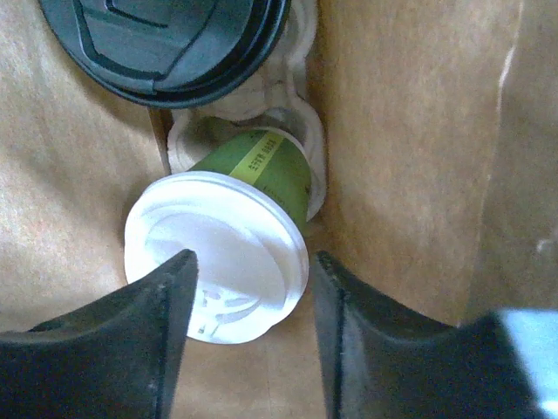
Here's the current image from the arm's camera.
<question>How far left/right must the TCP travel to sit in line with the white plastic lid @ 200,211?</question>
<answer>About 2 cm to the left, I think.</answer>
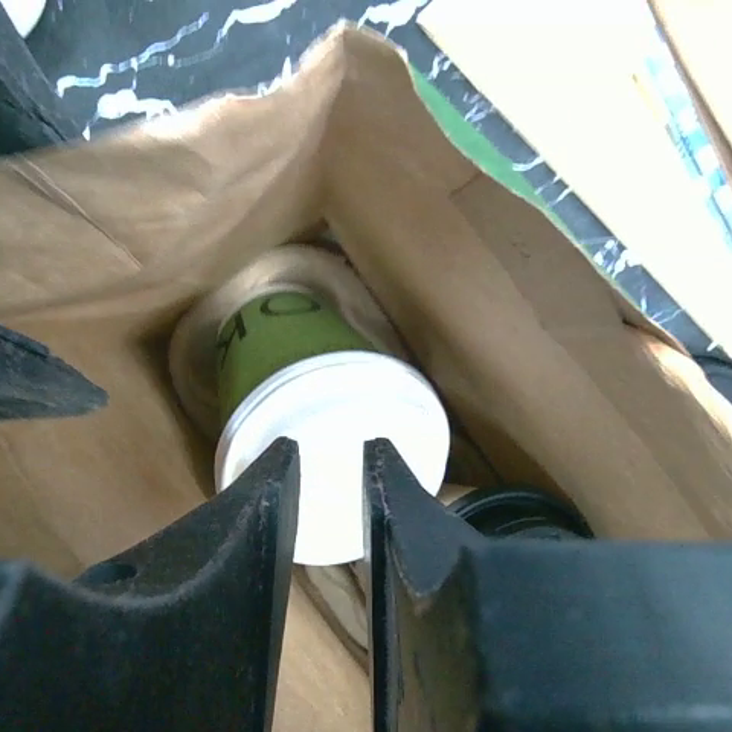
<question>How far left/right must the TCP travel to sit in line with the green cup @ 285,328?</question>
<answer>About 2 cm to the left, I think.</answer>
